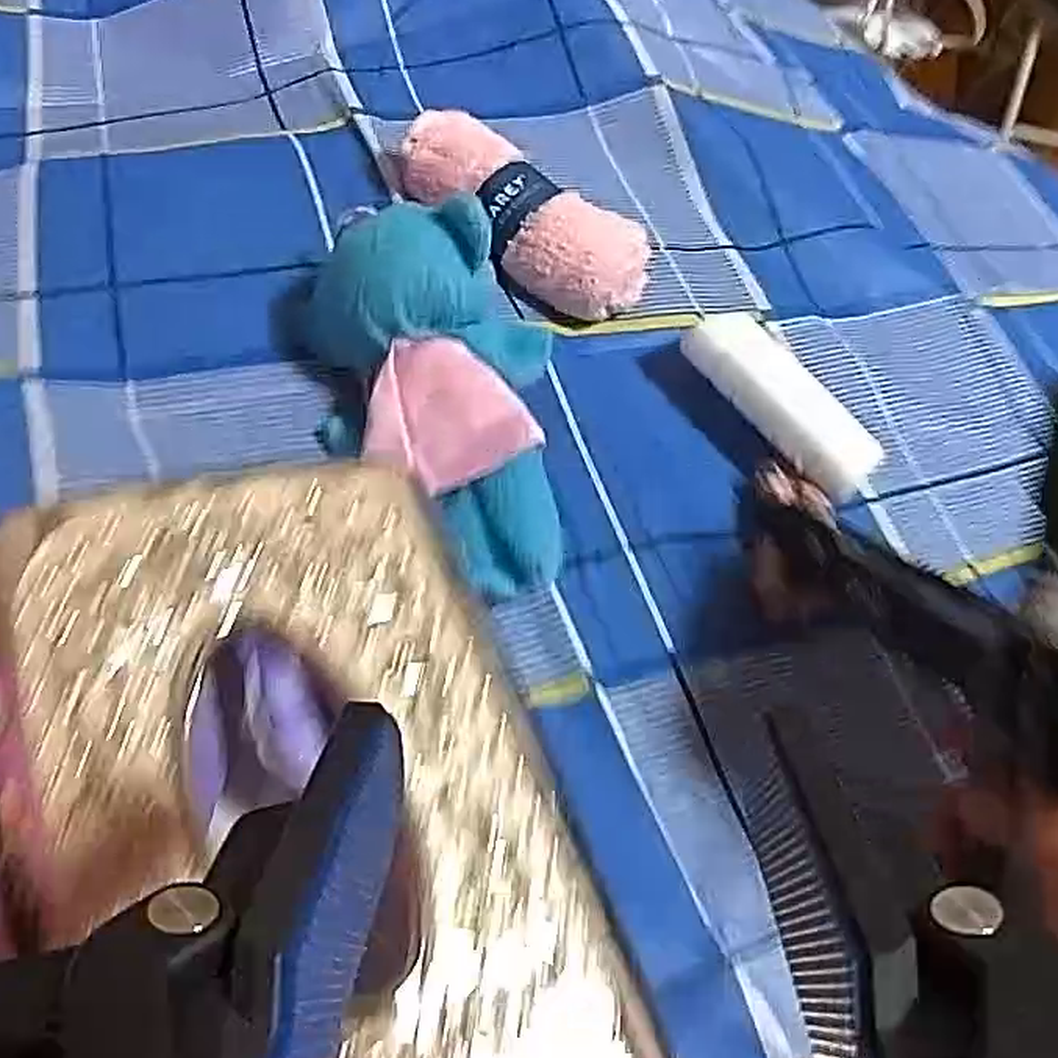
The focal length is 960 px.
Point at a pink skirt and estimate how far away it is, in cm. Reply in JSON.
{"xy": [438, 364], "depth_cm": 34.1}
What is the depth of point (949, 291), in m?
0.544
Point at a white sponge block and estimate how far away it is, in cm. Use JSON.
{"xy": [782, 403], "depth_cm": 42.2}
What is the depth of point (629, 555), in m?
0.371
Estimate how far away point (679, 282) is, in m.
0.472
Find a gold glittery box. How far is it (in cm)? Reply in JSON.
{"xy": [489, 863], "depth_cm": 18.4}
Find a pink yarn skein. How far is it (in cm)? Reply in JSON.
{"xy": [544, 227], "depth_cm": 41.1}
